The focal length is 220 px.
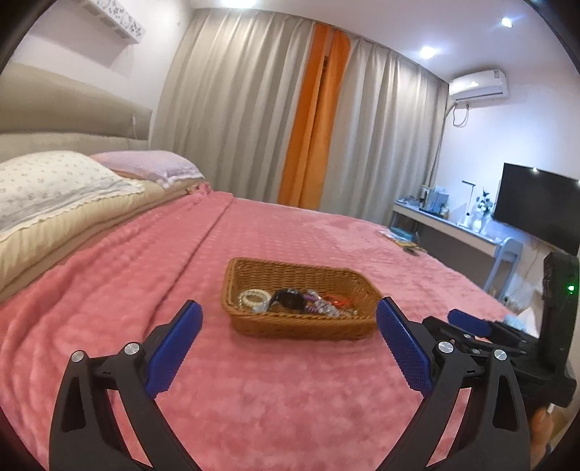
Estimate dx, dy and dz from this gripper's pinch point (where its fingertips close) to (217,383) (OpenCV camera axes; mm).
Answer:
(-86, 134, 84)

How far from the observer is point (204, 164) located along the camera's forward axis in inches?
75.26

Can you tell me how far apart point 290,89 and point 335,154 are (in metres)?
0.791

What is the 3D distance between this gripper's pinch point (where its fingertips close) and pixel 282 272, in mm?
326

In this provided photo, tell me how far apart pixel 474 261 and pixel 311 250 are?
1.614 metres

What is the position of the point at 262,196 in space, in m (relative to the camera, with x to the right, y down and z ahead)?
(-0.254, -0.407, 2.072)

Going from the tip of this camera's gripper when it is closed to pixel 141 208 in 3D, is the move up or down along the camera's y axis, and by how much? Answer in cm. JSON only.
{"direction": "up", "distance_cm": 13.6}

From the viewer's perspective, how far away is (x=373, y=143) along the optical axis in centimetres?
208.7

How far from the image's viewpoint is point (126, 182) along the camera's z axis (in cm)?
52.4

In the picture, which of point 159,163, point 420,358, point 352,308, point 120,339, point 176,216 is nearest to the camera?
point 420,358

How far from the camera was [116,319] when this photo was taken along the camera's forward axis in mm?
231

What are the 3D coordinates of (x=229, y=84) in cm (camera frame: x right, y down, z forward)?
(-57.0, -145.8, 167.3)

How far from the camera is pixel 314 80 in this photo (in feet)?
5.820

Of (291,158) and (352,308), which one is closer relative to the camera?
(352,308)

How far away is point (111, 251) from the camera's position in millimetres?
365

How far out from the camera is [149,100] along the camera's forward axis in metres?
1.435

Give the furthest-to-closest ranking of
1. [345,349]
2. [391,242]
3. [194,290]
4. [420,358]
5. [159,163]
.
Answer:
[391,242] → [159,163] → [194,290] → [345,349] → [420,358]

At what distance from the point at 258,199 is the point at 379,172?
130.6 cm

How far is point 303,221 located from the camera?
1152 millimetres

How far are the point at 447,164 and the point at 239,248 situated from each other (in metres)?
2.561

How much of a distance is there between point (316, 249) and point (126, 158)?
873 mm

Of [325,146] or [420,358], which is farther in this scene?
[325,146]

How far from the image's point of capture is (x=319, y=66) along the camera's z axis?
1.721 meters

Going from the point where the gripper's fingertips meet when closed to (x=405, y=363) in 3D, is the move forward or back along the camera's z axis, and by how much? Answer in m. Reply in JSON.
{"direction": "back", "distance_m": 0.057}

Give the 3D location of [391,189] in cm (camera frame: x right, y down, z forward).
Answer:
(111.5, -55.4, 223.7)

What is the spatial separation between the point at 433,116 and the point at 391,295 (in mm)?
2716

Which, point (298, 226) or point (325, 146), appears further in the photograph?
point (325, 146)
